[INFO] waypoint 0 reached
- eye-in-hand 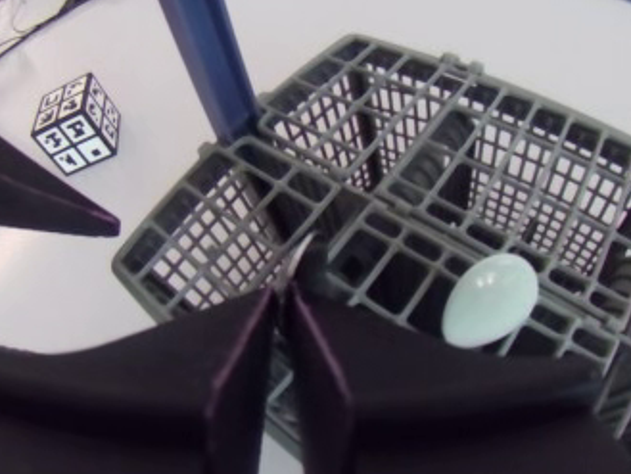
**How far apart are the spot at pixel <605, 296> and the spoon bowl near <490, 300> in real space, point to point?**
It comes to 0.049 m.

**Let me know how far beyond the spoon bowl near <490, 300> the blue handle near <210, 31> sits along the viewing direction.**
0.030 m farther.

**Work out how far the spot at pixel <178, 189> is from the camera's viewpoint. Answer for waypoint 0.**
Around 0.151 m.

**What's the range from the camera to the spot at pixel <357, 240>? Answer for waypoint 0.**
The spot at pixel <357, 240> sits about 0.131 m away.

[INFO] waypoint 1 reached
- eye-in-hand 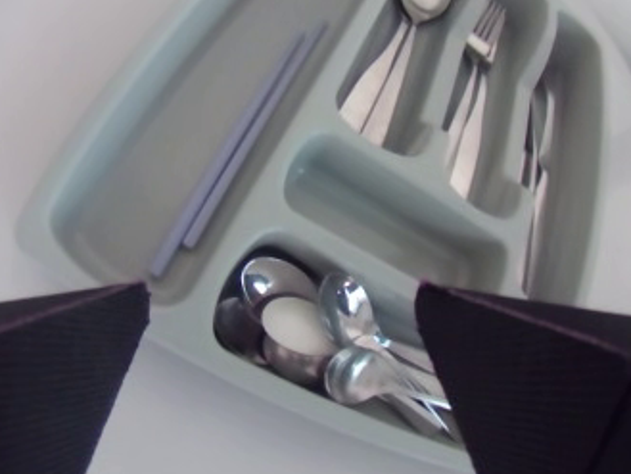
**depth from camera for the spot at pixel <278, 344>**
Roughly 0.195 m from the viewpoint.

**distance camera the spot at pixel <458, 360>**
The camera is 0.084 m from the spot at pixel <458, 360>.

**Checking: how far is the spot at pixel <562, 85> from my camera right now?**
It's 0.319 m away.

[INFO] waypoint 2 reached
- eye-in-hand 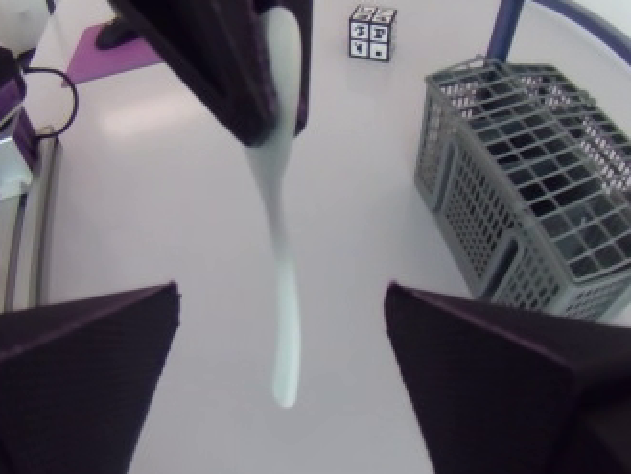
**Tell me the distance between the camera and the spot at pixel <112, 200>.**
About 0.425 m.

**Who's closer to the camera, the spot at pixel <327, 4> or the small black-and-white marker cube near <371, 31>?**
The small black-and-white marker cube near <371, 31>.

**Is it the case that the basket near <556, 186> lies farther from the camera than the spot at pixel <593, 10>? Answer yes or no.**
No

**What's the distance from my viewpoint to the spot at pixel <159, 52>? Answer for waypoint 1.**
Approximately 0.185 m.

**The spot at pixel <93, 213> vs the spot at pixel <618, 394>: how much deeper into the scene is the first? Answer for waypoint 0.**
Looks like 0.042 m.

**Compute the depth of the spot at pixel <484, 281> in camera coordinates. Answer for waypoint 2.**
0.333 m, roughly.

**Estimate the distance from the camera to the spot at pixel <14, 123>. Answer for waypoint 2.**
It's about 0.361 m away.

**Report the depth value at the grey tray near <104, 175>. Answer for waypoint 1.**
The grey tray near <104, 175> sits about 0.195 m away.

